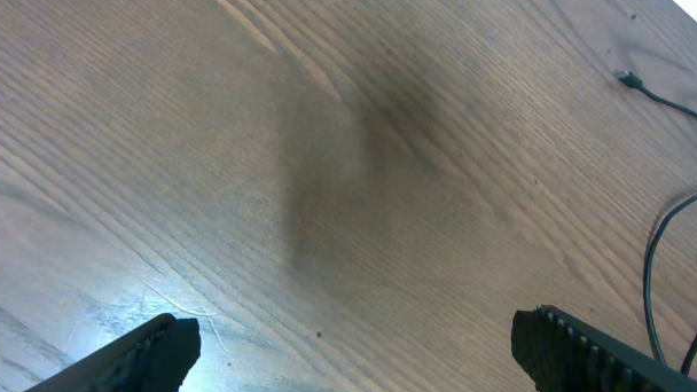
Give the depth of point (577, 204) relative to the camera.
about 33.9 cm
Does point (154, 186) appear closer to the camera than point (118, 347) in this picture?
no
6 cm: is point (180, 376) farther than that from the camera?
yes
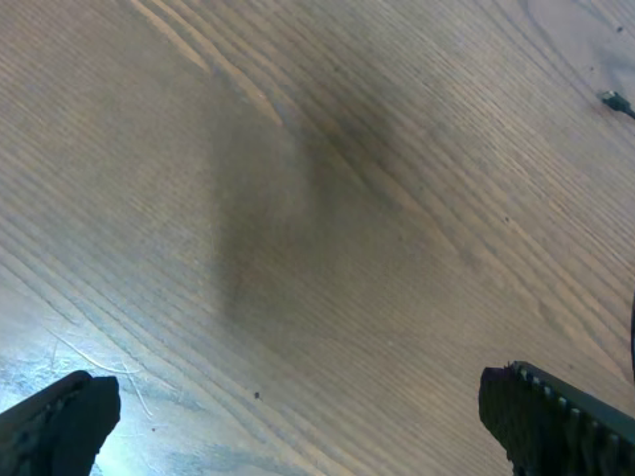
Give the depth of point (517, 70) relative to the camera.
about 36.8 cm
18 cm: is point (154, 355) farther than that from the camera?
yes
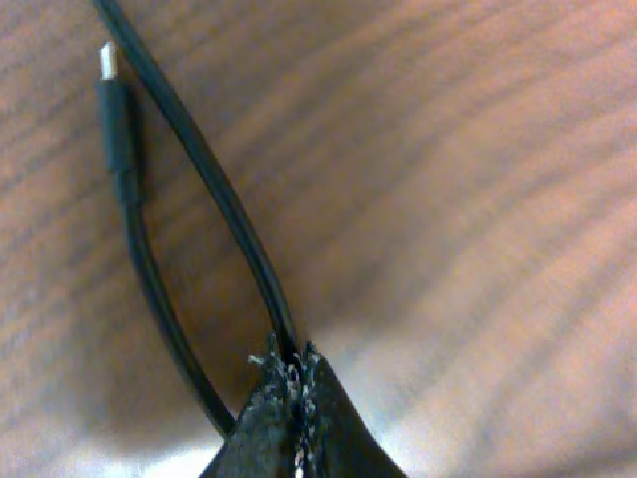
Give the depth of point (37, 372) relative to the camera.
about 9.3 cm
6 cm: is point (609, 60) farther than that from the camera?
yes
